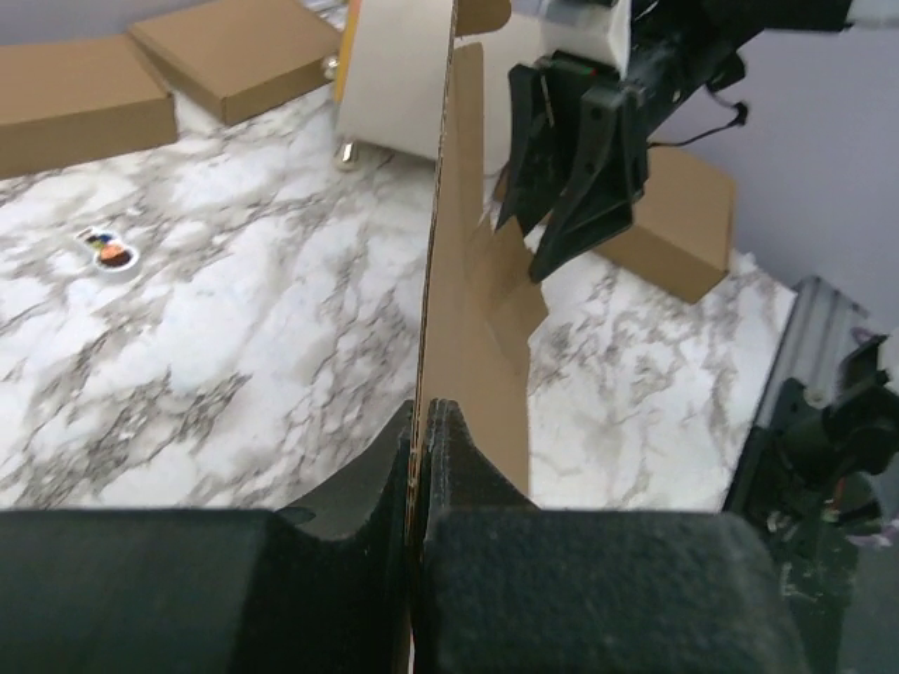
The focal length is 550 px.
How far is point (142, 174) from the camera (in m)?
0.489
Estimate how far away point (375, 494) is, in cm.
8.3
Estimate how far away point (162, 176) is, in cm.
49.5
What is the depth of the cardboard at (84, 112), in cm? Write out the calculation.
Physical size ~ 10.7 cm
Edges: (78, 41), (89, 159)
Size in the image = sqrt((89 - 78)**2 + (159 - 41)**2) = 119 px
Distance = focal length * physical size / size in the image = 550 * 10.7 / 119 = 49.5 cm
